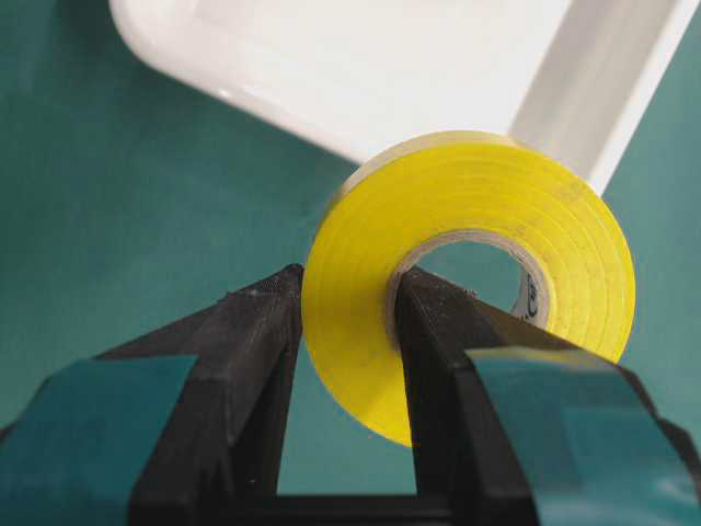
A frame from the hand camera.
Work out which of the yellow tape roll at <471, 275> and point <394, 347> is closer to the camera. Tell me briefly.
That's point <394, 347>.
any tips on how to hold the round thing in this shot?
pinch its side with one finger through the hole and the other on the outside, without squeezing too hard.
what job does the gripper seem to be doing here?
moving a roll of tape
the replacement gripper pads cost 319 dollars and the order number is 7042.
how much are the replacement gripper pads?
they cost 319 dollars.
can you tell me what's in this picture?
a gripper with dark fingers is holding a roll of yellow tape over a green surface, with a white tray-like object behind it.
